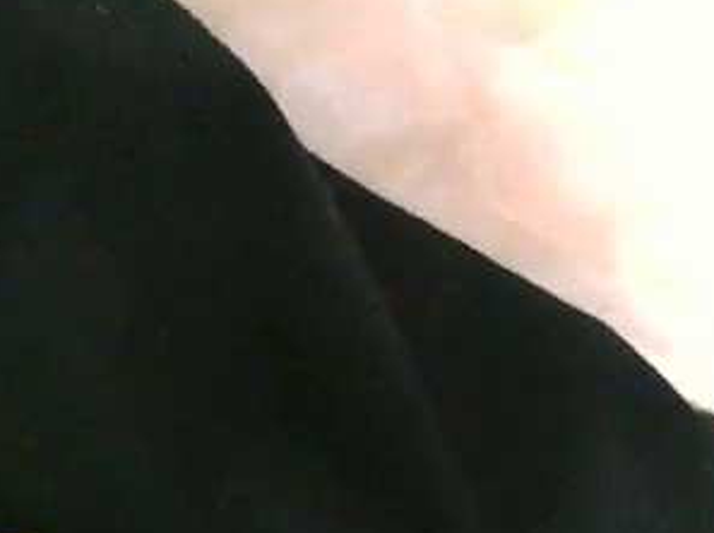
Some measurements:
Which of these two is further from the camera: point column 15, row 37, point column 582, row 262?
Point column 582, row 262.

What's the distance between point column 15, row 37 and point column 313, row 339, in mm?
About 50 mm.

Length of the straight line joining point column 582, row 262 and point column 381, row 118, in mm?
About 35 mm.

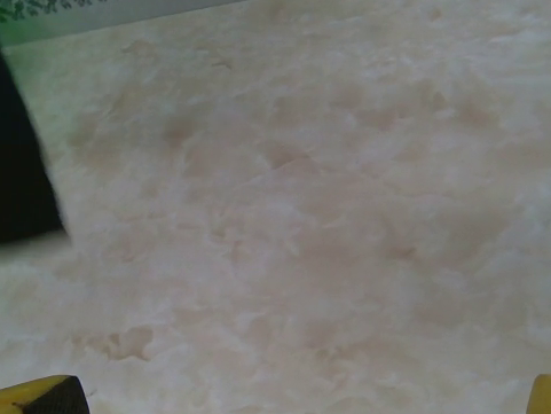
Which of these two is further from the camera: point column 188, row 90, point column 542, row 72?
Point column 188, row 90.

What's the distance between point column 540, row 2 and point column 41, row 271, in mm?
About 514 mm.

Length of the straight line joining point column 514, row 129 and point column 175, row 116, in mm?
About 325 mm.

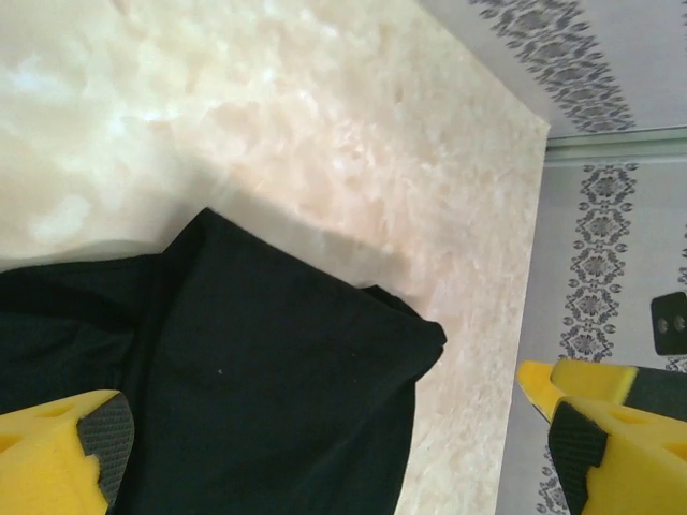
Which of these two is further from the camera: point column 531, row 89, point column 620, row 60?
Point column 531, row 89.

What's the distance between point column 263, row 330 and point column 466, row 273, in mm?
About 298 mm.

Length of the straight line joining point column 68, row 116 and point column 620, row 60, in mm?
About 477 mm.

